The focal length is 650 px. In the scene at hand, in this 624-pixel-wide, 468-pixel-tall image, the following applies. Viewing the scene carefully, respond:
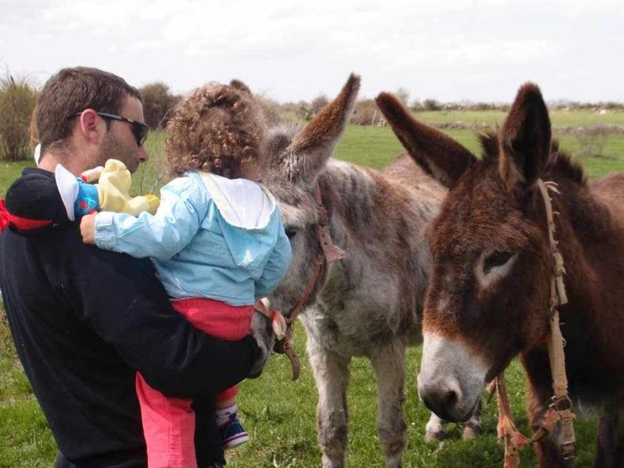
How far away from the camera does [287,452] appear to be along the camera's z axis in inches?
190

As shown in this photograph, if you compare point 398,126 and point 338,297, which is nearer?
point 398,126

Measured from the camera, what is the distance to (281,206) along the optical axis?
2936 mm

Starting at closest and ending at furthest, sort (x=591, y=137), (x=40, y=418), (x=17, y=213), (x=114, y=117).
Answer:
(x=17, y=213) → (x=114, y=117) → (x=40, y=418) → (x=591, y=137)

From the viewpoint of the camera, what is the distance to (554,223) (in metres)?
2.53

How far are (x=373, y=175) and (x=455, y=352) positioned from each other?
1.95 meters

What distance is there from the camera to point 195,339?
1.87 meters

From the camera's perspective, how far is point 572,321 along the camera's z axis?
105 inches

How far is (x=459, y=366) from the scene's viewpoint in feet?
7.47

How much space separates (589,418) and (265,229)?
75.2 inches

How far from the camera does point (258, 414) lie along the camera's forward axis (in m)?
5.40

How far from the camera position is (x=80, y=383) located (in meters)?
1.97

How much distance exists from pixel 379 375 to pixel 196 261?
6.85 ft

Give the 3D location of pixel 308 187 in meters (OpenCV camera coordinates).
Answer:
(-0.02, -0.23, 3.23)

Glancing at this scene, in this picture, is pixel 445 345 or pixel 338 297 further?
pixel 338 297

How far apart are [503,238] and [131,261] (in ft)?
4.25

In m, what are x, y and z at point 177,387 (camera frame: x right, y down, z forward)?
(-0.38, 0.44, 1.86)

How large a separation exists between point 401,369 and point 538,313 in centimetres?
145

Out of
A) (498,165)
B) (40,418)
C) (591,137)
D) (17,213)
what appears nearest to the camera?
(17,213)

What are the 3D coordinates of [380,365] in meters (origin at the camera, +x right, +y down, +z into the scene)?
(0.40, 0.76, 3.75)

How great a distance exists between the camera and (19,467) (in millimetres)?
4787

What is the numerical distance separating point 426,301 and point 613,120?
146 ft
